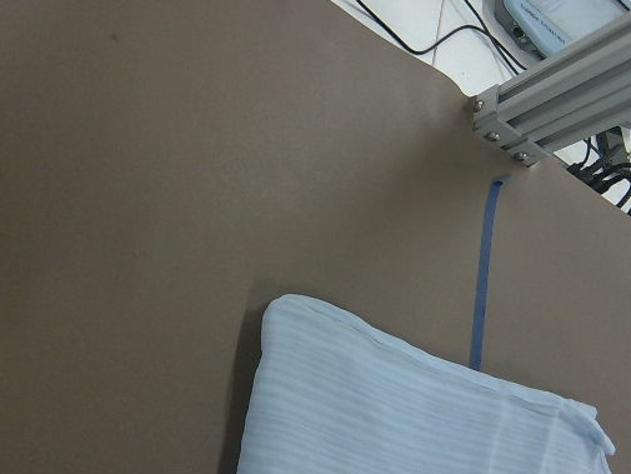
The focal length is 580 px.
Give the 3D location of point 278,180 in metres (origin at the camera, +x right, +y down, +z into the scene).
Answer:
(-0.021, -0.032, 0.330)

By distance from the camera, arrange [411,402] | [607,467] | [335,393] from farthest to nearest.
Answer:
[607,467] → [411,402] → [335,393]

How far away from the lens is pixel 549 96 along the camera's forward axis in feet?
1.282

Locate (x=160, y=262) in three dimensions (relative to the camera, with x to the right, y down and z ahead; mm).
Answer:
(-74, 12, 279)

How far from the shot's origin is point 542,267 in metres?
0.447

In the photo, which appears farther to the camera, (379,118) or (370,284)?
(379,118)

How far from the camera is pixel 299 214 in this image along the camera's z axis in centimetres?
33.2

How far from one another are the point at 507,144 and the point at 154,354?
0.308 meters

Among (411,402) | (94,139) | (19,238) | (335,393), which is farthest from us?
(411,402)

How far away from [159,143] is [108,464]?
15.2cm

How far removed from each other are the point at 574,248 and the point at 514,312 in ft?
0.343

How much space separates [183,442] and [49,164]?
5.48 inches

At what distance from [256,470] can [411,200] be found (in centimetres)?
19.6

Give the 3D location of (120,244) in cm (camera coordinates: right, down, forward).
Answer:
(-9.1, 0.3, 27.0)

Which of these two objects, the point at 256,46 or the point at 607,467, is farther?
the point at 607,467

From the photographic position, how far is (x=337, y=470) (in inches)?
11.92

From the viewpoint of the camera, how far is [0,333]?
23.4 cm

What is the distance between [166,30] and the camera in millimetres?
315

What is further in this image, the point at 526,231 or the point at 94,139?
the point at 526,231

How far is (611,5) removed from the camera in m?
0.827

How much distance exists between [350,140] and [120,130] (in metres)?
0.146

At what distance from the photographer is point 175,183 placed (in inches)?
11.60

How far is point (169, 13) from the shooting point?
1.046ft
